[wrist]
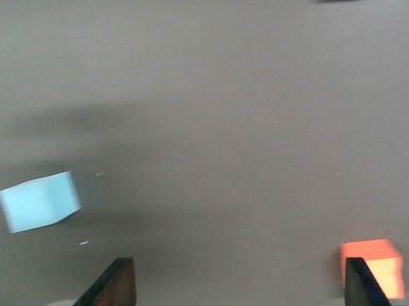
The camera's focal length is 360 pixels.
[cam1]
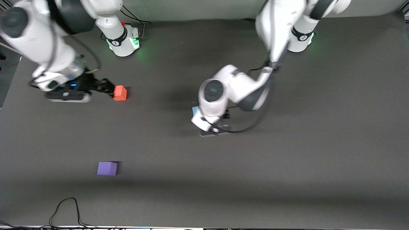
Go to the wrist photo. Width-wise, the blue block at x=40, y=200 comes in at 63mm.
